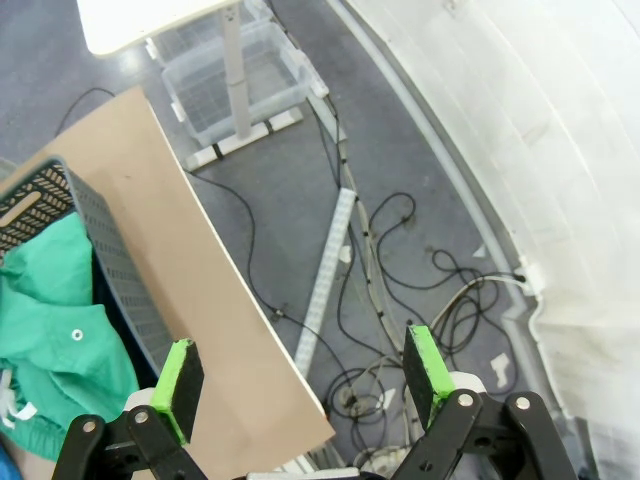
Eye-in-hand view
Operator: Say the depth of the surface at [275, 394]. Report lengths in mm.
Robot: 452 mm
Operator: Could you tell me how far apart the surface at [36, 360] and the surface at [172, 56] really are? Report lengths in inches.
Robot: 61.2 in
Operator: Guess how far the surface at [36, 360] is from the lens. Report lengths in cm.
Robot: 24.4 cm
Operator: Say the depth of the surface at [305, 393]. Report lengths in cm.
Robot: 45.6 cm
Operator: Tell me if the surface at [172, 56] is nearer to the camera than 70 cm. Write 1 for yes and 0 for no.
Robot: 0
